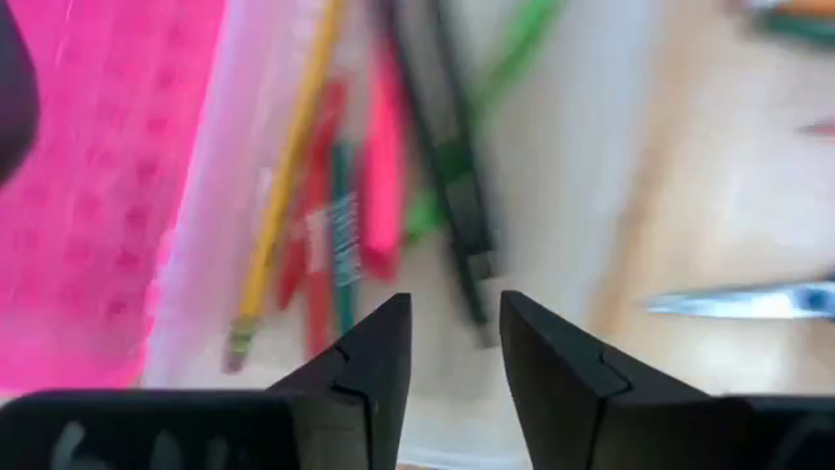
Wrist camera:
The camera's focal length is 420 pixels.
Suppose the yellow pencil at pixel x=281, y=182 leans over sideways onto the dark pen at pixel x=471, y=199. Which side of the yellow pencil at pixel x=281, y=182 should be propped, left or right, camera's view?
right
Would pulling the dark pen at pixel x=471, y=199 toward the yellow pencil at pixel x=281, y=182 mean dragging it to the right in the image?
no
